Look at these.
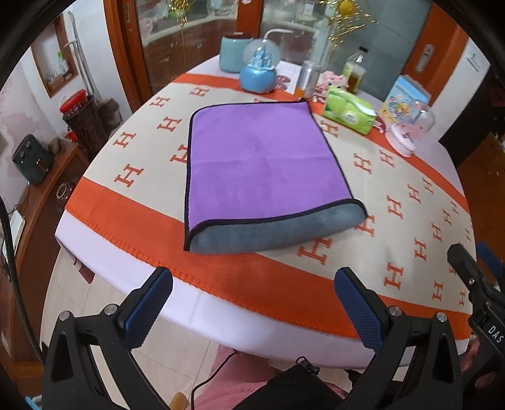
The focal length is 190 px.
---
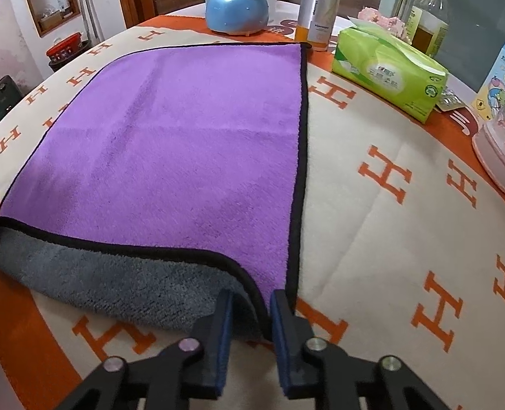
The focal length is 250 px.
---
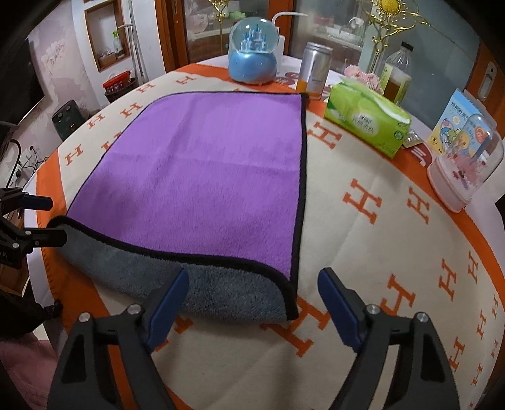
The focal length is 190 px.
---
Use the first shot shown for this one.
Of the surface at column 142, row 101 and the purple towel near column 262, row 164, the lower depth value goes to the purple towel near column 262, row 164.
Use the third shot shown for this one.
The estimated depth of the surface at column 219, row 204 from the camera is 7.2 in.
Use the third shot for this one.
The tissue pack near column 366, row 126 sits 8.9 in from the camera.
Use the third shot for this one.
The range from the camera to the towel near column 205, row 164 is 8.2 in.
